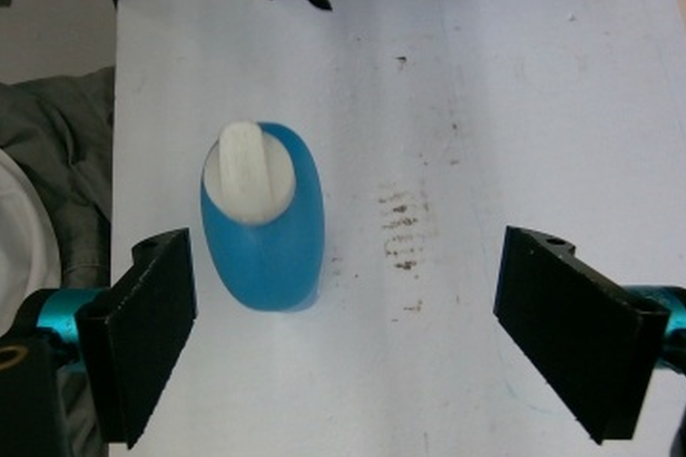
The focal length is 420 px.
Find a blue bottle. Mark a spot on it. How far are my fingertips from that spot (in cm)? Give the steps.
Where the fingertips would meet: pixel (334, 251), depth ≈ 11.2 cm
Blue bottle: pixel (260, 188), depth ≈ 14.5 cm
Ahead = object depth − fingertip depth = 14.5 − 11.2 = 3.3 cm
Right of the fingertips ≈ -2.3 cm
Down from the fingertips ≈ -2.0 cm
Straight-line distance = √(ahead² + right² + down²) = √(3.3² + (-2.3)² + (-2.0)²) = 4.5 cm
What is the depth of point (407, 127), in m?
0.35
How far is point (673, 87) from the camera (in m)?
0.35
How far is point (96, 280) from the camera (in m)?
0.37
